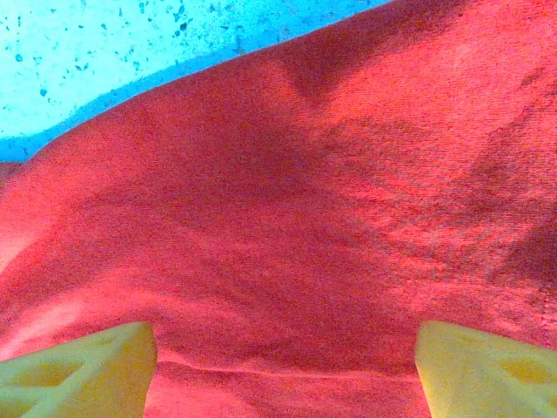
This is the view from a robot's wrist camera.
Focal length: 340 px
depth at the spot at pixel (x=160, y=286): 5.9 inches
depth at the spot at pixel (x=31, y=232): 6.4 inches
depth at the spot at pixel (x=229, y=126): 4.7 inches
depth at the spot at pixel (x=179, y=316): 6.0 inches
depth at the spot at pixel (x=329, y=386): 5.4 inches
